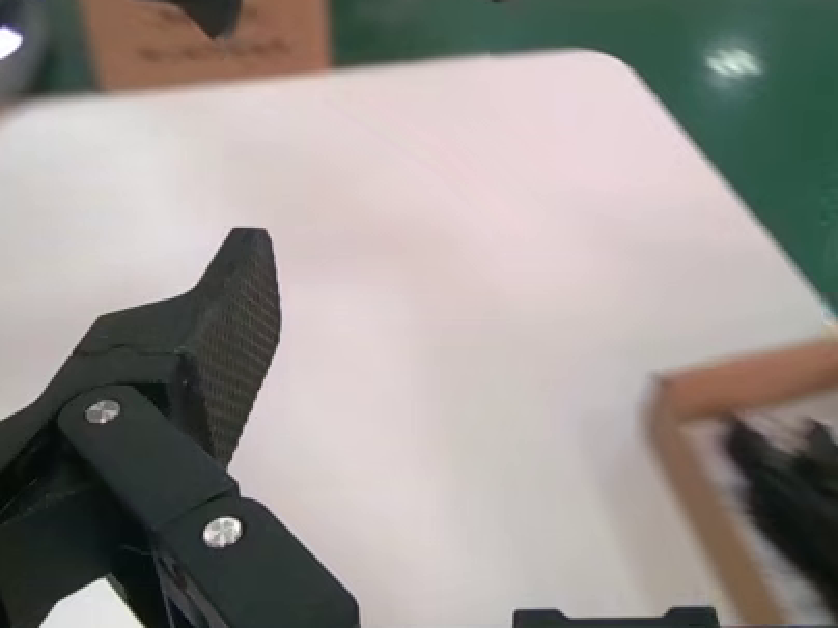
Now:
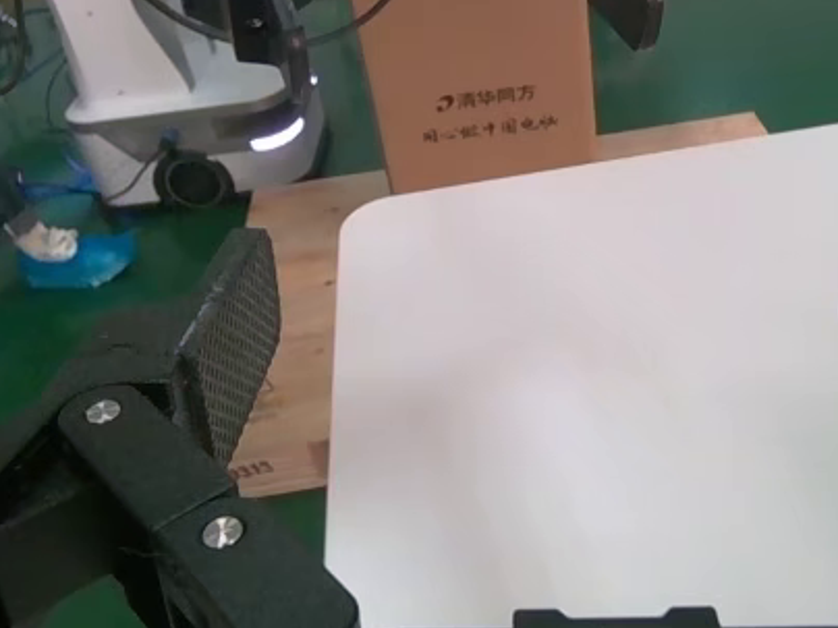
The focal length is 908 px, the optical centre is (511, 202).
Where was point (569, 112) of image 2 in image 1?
[300, 41]
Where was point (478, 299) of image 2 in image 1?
[121, 213]
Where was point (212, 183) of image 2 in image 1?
out of view
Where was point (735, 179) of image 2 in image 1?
[423, 104]
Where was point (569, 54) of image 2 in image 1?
out of view
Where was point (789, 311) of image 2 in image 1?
[451, 235]
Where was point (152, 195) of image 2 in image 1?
out of view
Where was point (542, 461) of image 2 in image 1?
hidden
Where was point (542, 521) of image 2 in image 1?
hidden
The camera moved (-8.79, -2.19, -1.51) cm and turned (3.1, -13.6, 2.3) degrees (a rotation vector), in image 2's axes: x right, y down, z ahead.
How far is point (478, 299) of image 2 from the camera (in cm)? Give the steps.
In image 1: (121, 213)
Lens distortion: small
Corrected for the turn = (121, 213) rotated by (-3.1, 13.6, -2.3) degrees = (358, 270)
Disparity in x = 358 − 478 = -120 px
Pixels from centre = 358 − 511 = -153 px
Depth = (focal length × move right − pixels from centre × move ahead) / disparity = (908 × (-8.79) − (-153) × (-1.51)) / (-120) = (-7981.32 − 231.03) / (-120) = -8212.35 / (-120) = 68.4 cm
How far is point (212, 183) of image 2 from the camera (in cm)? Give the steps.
In image 1: out of view, so can't triangulate
Depth by eye ≈ 207.9 cm
